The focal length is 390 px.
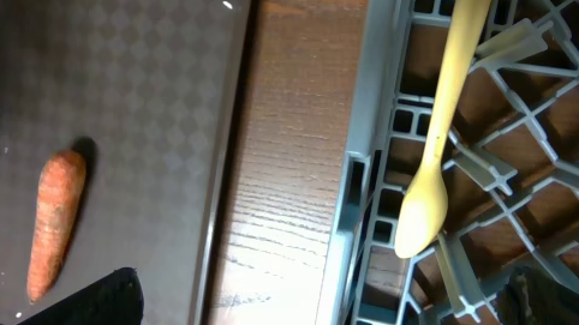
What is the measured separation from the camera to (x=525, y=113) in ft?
0.64

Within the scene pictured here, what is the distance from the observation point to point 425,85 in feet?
0.74

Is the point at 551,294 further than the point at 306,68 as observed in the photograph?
No

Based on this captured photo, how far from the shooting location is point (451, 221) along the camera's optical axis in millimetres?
235

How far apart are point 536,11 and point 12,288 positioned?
1.386 feet

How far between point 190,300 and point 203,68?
166 mm

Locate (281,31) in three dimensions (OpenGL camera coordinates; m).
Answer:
(-0.005, 0.083, -0.245)

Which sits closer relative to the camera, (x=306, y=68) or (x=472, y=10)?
(x=472, y=10)

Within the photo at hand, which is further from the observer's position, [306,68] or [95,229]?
[95,229]

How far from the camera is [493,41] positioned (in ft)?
0.56

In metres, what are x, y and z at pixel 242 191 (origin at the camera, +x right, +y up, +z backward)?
(-0.032, -0.020, -0.270)

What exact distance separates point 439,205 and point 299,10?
144 mm

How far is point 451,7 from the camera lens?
8.20 inches

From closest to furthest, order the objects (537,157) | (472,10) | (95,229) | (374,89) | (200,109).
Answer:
1. (374,89)
2. (472,10)
3. (537,157)
4. (200,109)
5. (95,229)

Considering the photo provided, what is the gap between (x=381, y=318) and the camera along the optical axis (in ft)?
0.80

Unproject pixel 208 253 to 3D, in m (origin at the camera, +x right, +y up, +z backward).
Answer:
(-0.057, -0.064, -0.280)

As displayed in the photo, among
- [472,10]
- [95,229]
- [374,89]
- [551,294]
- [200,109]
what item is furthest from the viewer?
[95,229]

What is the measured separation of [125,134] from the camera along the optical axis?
283 millimetres

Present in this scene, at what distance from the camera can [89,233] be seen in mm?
304

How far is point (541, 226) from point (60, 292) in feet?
1.15

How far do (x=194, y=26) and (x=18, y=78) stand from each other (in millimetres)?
146

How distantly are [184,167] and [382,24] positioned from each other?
181 millimetres

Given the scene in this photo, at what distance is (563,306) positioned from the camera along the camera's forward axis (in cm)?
7.3
